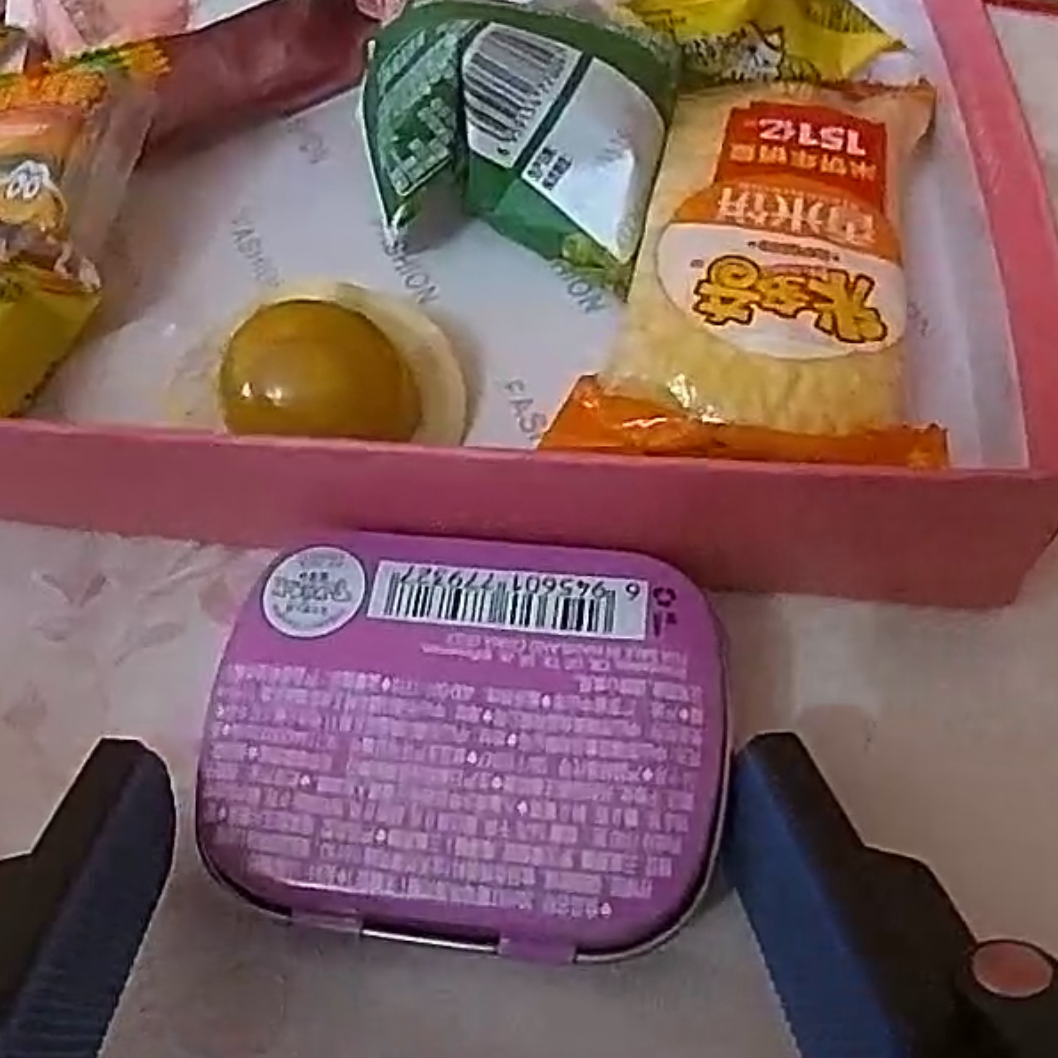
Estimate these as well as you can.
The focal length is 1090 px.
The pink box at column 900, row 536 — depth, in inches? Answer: Roughly 4.7 in.
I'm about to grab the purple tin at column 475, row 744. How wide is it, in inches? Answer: Roughly 2.2 in.
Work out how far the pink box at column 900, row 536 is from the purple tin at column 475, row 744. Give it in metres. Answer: Roughly 0.054 m.
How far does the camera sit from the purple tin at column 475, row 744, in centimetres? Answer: Roughly 11.1 cm.
